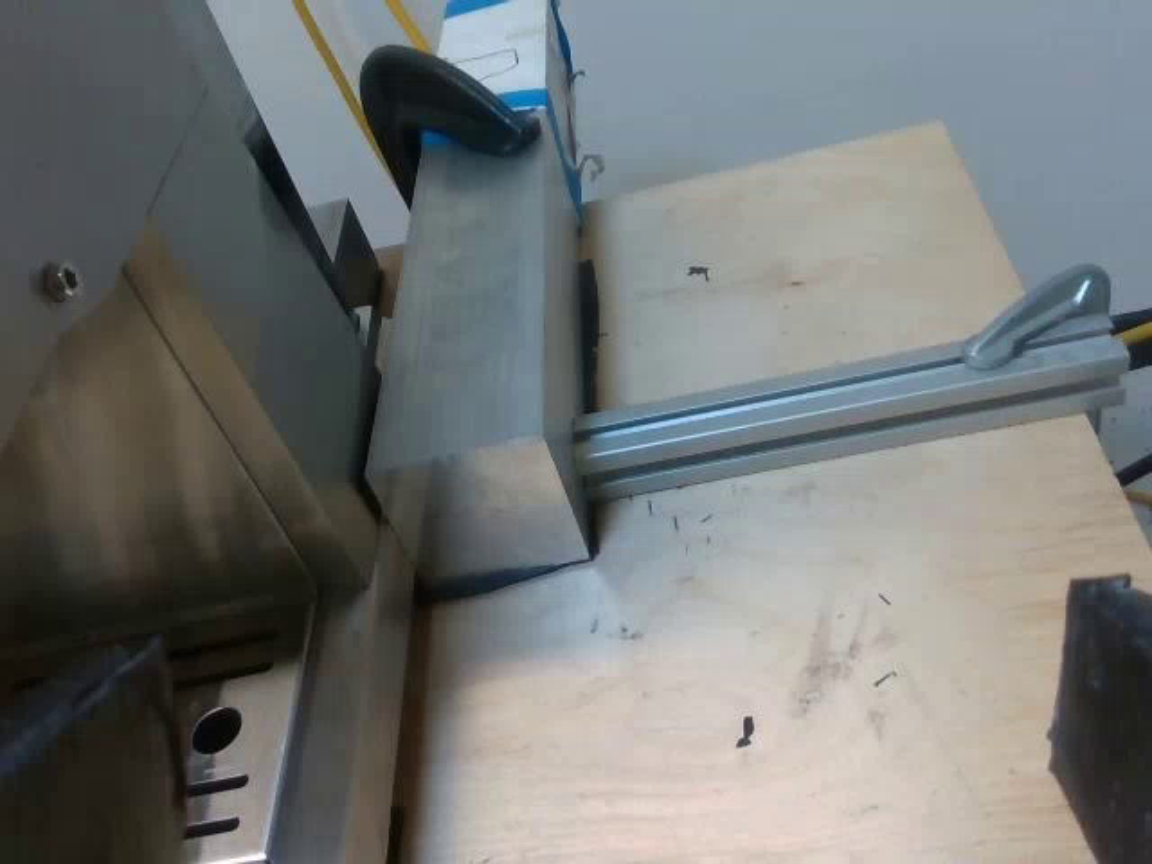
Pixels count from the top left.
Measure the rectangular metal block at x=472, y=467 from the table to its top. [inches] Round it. Roughly 3 inches.
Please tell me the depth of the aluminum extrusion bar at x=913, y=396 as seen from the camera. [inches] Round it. Roughly 19 inches.
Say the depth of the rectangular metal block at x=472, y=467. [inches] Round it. Roughly 18 inches.
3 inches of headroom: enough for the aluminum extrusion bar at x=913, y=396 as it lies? Yep.
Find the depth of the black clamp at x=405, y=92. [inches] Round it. Roughly 25 inches.
